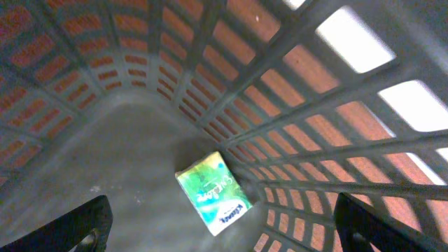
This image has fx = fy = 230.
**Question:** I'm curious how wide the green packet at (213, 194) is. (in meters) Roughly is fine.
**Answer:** Somewhere near 0.05 m.

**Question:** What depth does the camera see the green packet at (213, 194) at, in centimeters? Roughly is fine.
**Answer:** 24 cm or so.

